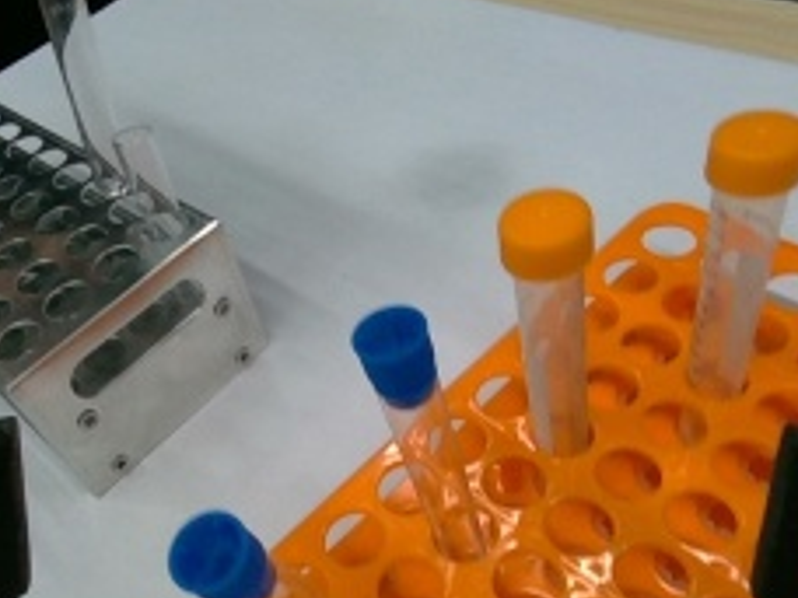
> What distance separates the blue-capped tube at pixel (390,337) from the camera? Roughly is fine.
Approx. 16 centimetres.
